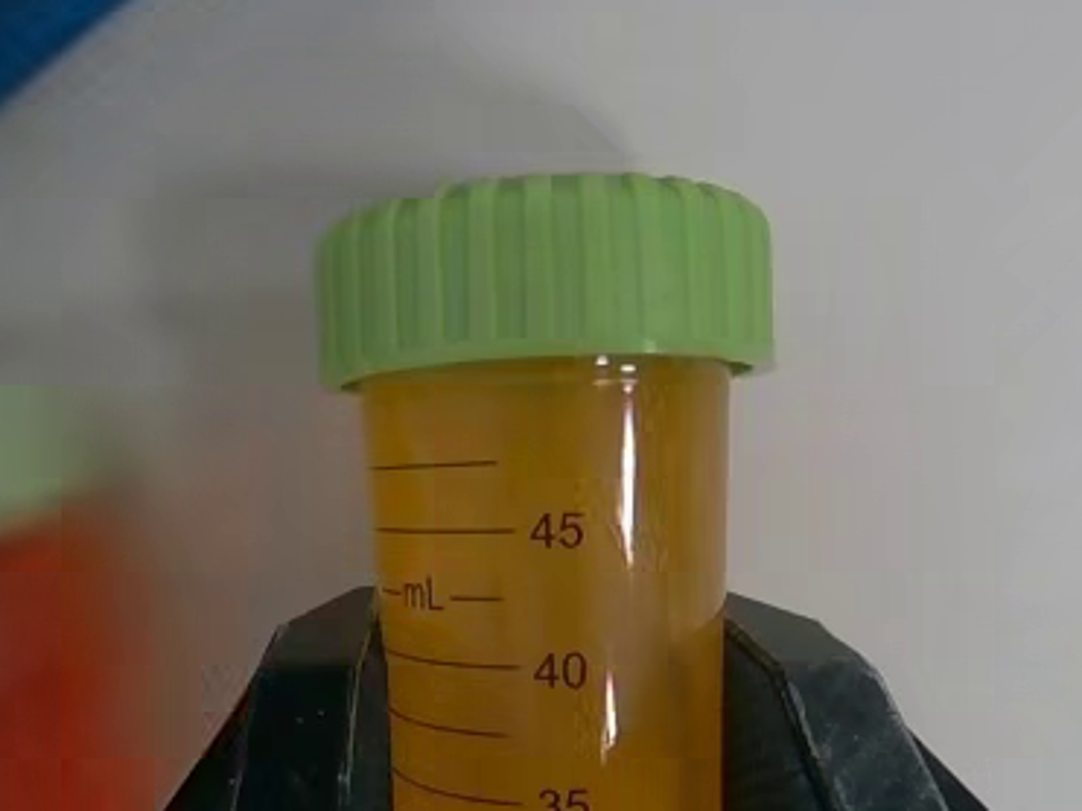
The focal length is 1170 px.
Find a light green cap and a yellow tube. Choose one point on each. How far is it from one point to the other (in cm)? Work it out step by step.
Light green cap: pixel (541, 264), depth ≈ 7.5 cm
Yellow tube: pixel (546, 494), depth ≈ 7.9 cm
Difference in the image plane ≈ 1.5 cm
Depth difference = 7.9 − 7.5 = 0.4 cm
Total distance = √(difference in the image plane² + depth difference²) = √(1.5² + 0.4²) = 1.6 cm
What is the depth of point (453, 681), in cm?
8.2
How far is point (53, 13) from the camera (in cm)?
11.9
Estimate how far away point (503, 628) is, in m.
0.08
